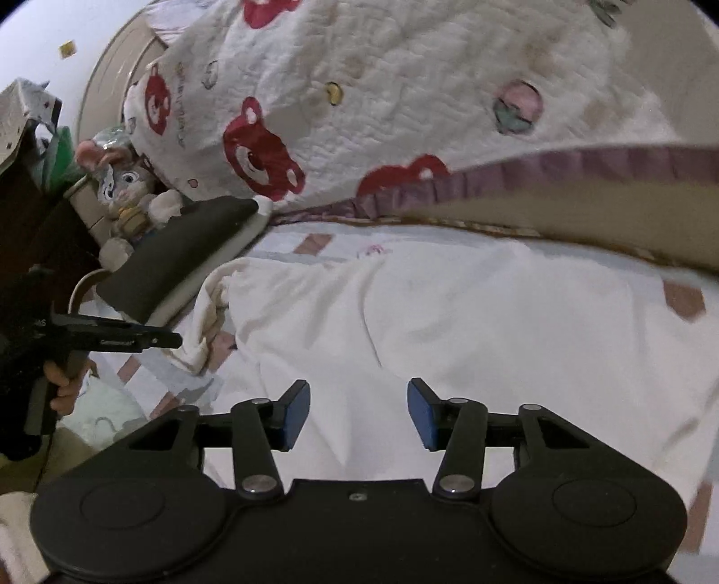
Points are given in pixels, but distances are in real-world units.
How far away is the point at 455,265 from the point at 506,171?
0.164m

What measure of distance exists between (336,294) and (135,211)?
2.573ft

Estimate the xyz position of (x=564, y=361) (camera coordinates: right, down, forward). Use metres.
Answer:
(0.209, 0.053, 0.293)

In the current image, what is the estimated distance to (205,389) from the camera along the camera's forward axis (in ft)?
1.440

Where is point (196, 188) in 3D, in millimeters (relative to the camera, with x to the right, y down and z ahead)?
(-490, -366, 876)

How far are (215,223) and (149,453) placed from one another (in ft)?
2.179

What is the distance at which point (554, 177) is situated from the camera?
1.186ft

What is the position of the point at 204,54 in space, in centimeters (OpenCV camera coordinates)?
(-35.4, -58.5, 53.6)

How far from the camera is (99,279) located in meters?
0.743

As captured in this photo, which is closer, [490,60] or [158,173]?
[490,60]

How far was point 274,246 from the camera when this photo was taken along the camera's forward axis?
670mm

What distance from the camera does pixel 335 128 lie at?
515mm

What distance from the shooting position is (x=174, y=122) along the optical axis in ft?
2.394

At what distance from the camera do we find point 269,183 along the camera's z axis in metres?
0.714

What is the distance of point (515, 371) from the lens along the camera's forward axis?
0.973ft

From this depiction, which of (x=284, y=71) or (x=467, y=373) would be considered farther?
(x=284, y=71)

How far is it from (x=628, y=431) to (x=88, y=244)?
1.347 metres

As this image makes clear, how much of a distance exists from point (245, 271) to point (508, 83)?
0.501 metres

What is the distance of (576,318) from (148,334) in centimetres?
47.9

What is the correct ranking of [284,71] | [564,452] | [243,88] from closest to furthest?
[564,452] → [284,71] → [243,88]

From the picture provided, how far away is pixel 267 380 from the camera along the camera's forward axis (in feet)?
1.275

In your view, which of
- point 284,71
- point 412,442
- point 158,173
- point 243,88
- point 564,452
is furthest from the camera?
point 158,173

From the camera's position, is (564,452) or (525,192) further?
(525,192)
